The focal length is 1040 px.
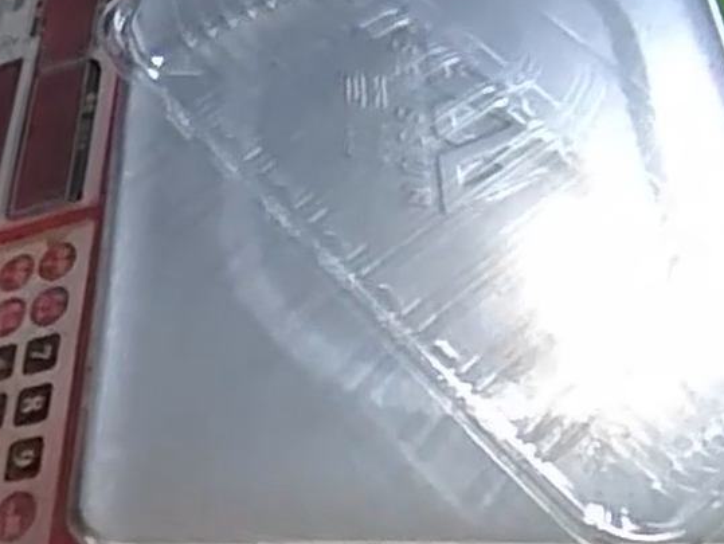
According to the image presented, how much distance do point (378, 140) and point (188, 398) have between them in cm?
10.8

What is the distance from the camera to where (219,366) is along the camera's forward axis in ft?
0.951

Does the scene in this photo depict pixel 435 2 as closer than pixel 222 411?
No

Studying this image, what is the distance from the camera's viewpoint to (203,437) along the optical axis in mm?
278

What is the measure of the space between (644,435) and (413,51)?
0.492ft

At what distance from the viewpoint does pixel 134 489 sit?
267 millimetres

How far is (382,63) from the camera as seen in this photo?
0.354 m

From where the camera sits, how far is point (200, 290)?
0.300 metres

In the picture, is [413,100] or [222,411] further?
[413,100]

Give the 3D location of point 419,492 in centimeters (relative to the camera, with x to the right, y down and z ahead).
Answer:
(1.5, 5.8, 27.6)

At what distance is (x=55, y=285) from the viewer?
13.36 inches

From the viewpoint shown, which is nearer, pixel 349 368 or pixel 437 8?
pixel 349 368

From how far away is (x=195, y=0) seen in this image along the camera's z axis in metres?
0.351

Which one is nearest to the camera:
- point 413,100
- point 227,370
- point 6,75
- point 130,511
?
point 130,511

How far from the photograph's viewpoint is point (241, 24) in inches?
13.98

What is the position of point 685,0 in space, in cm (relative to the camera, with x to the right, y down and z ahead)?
(11.6, -9.7, 37.8)

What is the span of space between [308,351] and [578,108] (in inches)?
4.91

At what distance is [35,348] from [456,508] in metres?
0.143

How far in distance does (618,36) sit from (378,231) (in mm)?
117

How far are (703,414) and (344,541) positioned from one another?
0.352ft

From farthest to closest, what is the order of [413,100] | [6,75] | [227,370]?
[6,75]
[413,100]
[227,370]

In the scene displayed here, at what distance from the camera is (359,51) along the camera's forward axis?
0.357 meters

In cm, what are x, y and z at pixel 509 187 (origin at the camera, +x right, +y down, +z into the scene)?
(4.6, -2.7, 33.0)
